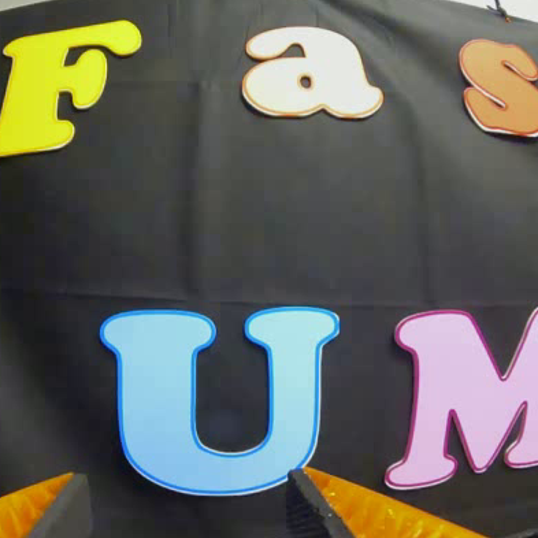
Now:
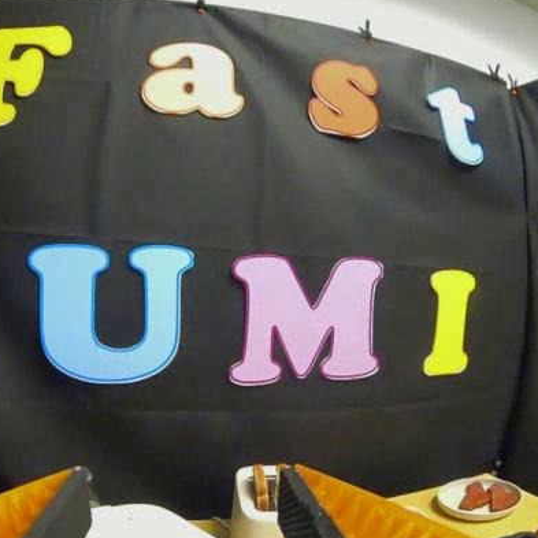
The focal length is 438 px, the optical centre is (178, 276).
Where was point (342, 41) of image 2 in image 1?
[477, 19]
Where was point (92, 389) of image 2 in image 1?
[193, 502]
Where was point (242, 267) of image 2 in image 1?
[410, 329]
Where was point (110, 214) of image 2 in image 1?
[213, 261]
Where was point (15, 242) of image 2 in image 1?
[82, 308]
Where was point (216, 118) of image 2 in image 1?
[350, 119]
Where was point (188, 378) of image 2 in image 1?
hidden
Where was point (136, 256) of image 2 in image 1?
[255, 324]
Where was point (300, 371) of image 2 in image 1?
[479, 464]
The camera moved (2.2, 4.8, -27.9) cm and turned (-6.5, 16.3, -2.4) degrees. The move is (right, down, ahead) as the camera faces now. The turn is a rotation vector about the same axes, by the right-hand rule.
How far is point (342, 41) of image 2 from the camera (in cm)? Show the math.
In image 1: (477, 19)
Lens distortion: too large to triangulate
Depth ≈ 98.8 cm
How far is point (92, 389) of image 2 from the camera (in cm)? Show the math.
In image 1: (193, 502)
Lens distortion: too large to triangulate
Depth ≈ 82.1 cm
